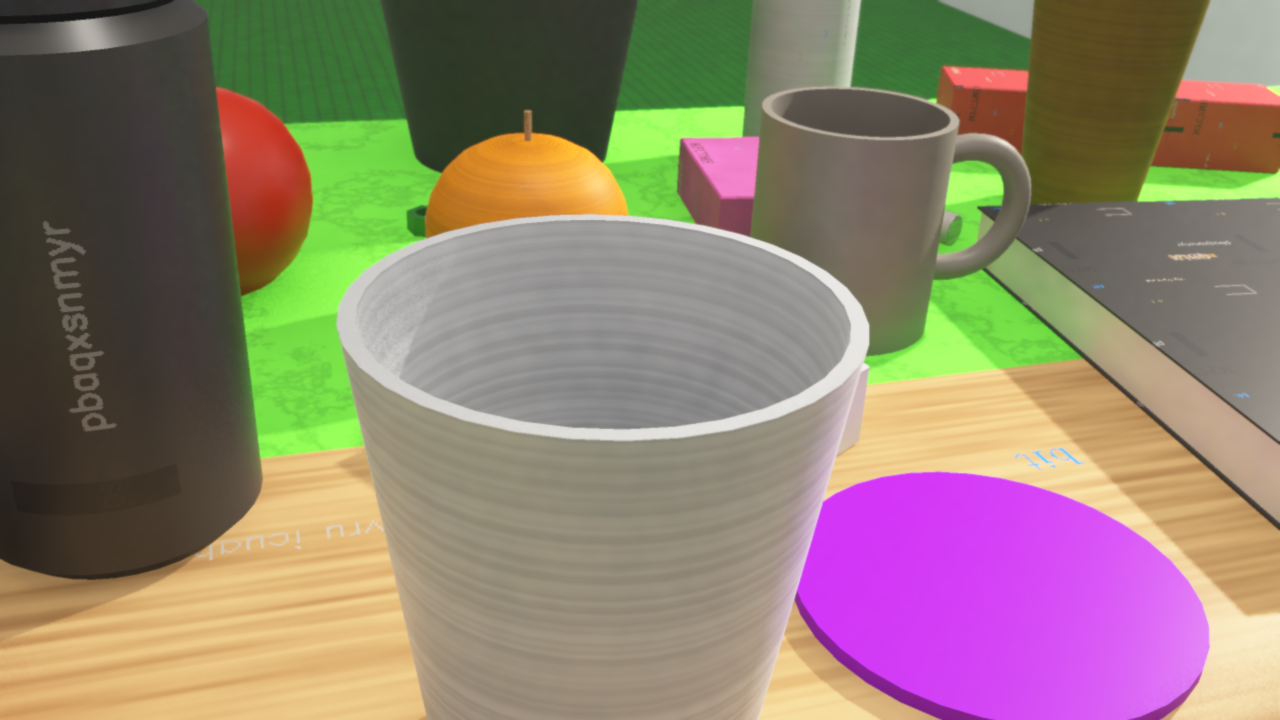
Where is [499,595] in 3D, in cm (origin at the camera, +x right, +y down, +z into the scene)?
(-2.2, 3.6, 18.6)

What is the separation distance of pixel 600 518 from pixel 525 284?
0.266 feet

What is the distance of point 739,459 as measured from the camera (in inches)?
6.82

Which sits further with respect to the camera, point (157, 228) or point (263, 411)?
point (263, 411)

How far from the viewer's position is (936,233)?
1.387ft

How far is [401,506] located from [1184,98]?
57.2 cm

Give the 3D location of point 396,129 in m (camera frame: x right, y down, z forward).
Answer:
(-0.133, -0.125, 0.652)

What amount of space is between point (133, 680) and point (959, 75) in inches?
21.12

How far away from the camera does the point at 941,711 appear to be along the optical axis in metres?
0.265

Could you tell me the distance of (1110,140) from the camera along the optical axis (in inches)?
21.25

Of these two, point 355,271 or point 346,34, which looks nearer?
point 355,271

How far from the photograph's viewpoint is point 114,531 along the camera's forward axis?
0.286 metres

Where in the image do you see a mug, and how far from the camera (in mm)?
(876, 197), 400 mm

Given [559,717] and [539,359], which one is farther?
[539,359]

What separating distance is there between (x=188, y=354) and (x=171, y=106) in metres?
0.058

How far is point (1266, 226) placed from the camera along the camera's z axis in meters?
0.498

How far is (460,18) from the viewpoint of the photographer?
534mm

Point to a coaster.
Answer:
[999,602]

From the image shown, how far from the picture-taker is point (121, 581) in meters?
0.298
